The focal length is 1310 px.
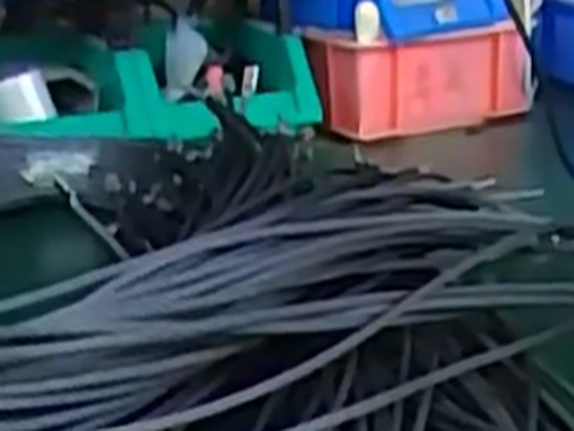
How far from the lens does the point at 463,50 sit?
99.5 centimetres

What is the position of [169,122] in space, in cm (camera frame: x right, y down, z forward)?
(-8.3, -6.6, 94.9)

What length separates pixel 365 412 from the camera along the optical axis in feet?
1.377

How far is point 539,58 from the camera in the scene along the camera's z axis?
1.071 meters

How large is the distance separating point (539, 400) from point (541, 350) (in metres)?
0.041

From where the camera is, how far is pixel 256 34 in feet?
3.509

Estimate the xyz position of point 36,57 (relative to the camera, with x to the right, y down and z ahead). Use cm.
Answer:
(-19.7, -12.5, 106.7)

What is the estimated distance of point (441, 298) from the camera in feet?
1.606

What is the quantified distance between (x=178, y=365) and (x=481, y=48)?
0.623 m

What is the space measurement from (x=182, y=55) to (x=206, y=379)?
0.590m

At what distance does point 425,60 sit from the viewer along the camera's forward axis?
0.995 meters

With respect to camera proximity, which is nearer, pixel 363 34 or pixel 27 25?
pixel 363 34

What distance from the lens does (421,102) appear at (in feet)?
3.325

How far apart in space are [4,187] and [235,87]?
156mm

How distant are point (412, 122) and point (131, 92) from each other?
21.7 centimetres

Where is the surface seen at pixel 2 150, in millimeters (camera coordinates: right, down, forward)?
(-179, -41, 850)

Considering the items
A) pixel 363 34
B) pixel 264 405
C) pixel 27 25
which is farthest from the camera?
pixel 27 25

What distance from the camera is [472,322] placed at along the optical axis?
50.5 centimetres

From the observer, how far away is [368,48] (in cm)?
97.6

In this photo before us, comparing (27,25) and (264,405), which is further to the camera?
(27,25)

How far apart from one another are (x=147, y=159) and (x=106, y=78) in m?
0.212

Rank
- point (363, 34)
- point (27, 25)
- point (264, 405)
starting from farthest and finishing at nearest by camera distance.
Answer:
point (27, 25)
point (363, 34)
point (264, 405)
